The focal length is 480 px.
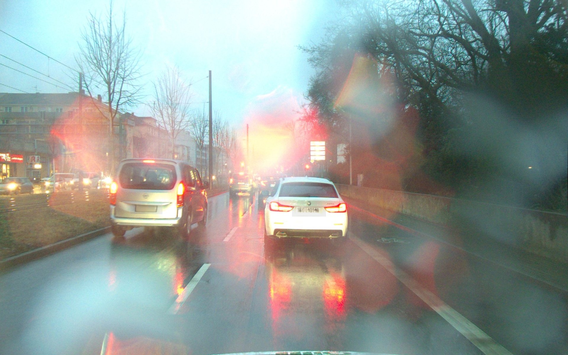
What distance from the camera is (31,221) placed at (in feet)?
45.7

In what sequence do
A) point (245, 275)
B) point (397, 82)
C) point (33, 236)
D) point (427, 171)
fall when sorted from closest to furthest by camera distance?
point (245, 275) → point (33, 236) → point (427, 171) → point (397, 82)

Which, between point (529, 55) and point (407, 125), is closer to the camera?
point (529, 55)

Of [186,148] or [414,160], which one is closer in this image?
[186,148]

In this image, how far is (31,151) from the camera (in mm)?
70749

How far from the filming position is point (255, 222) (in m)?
9.84

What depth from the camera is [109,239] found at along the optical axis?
1024 cm

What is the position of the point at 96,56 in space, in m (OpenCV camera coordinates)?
(-6.63, -3.89, 16.49)

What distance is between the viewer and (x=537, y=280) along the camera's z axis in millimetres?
7106

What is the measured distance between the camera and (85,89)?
16.6 meters

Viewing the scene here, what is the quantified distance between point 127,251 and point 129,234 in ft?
1.23

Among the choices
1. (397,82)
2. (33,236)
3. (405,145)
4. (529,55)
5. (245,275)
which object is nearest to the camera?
(245,275)

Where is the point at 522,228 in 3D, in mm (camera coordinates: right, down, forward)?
(4613, 1004, 9409)

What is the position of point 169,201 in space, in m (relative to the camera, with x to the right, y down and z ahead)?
(-2.58, 0.56, 10.37)

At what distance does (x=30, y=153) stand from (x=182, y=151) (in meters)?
71.9

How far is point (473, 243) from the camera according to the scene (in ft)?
34.5

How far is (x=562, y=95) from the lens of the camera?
44.1 ft

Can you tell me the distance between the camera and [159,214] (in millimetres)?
10350

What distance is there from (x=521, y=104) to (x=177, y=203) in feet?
31.3

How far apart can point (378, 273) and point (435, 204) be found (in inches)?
230

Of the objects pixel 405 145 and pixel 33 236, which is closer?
pixel 33 236

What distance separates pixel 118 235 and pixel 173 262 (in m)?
1.31

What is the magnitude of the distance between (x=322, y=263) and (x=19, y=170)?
7480 cm
